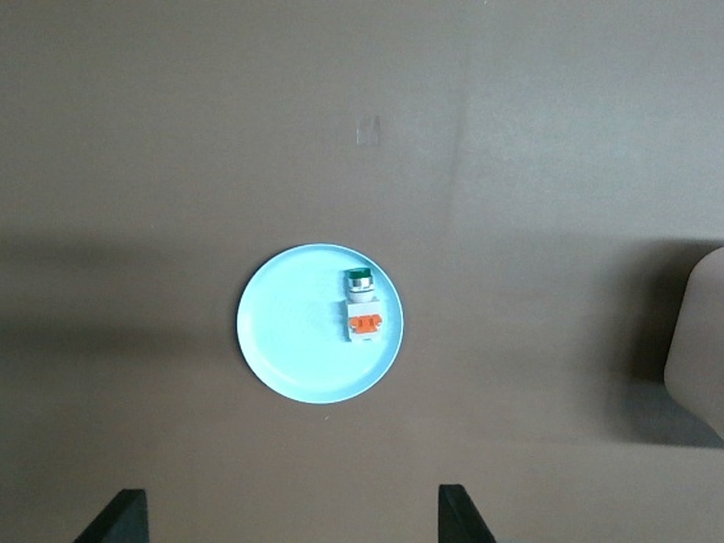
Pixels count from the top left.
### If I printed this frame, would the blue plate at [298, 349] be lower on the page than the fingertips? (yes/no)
no

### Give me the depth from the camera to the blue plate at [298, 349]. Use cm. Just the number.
56.7

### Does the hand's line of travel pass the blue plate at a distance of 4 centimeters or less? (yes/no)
yes

